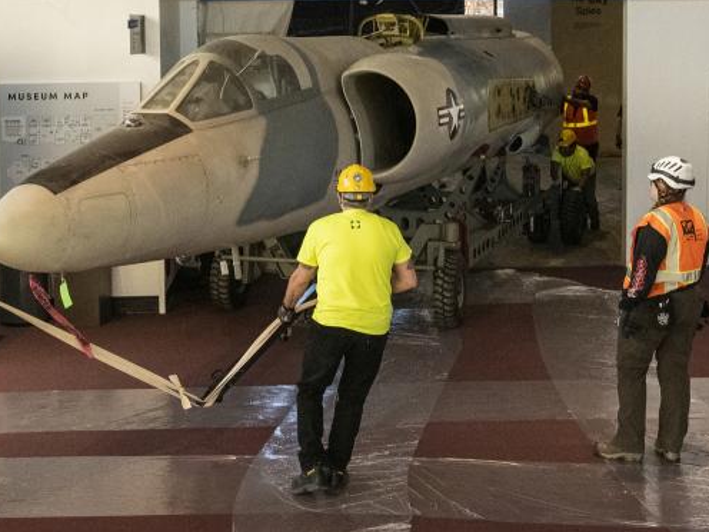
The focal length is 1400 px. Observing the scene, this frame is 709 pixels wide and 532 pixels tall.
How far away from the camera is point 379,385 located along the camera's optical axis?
879cm

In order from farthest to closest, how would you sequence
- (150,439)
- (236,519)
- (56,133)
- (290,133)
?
(56,133), (290,133), (150,439), (236,519)

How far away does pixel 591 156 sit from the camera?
1485cm

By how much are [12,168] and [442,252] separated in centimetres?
340

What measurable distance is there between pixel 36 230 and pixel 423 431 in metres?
2.38

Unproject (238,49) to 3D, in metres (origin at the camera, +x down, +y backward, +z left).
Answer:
(-1.41, -8.99, 0.75)

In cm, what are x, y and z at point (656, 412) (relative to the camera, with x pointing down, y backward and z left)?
(82, -814, -169)

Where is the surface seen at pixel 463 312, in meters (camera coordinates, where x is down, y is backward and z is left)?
(0.35, -10.82, -0.83)

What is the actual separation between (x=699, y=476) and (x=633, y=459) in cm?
34

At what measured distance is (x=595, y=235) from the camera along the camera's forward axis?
606 inches

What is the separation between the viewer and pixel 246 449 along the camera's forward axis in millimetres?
7419

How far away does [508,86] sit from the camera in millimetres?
11471

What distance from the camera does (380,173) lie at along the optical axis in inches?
375

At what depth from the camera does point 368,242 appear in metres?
6.36

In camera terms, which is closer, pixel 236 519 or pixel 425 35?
pixel 236 519

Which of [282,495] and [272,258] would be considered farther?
[272,258]

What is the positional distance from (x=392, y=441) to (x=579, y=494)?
46.3 inches

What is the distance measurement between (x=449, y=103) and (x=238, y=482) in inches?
154

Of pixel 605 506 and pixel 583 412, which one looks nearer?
pixel 605 506

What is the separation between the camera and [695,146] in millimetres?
13168

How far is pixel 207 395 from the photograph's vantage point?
291 inches

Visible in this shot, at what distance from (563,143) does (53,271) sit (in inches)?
309

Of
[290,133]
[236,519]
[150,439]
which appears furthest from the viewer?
[290,133]
